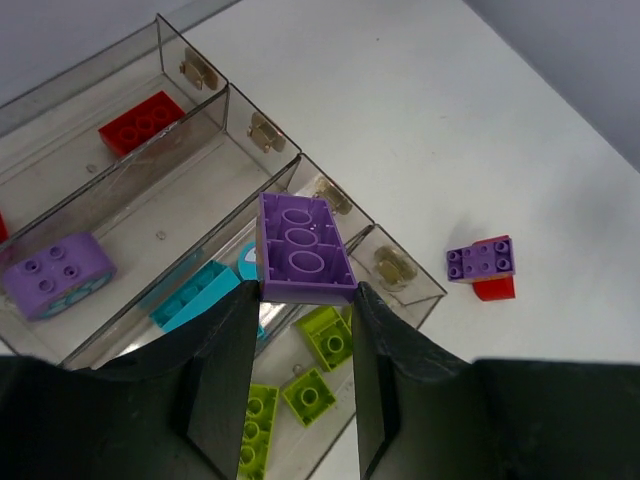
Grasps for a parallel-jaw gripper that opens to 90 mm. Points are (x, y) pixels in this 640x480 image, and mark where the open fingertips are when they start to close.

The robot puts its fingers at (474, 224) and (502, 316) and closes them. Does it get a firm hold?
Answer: Yes

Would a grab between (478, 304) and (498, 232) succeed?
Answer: Yes

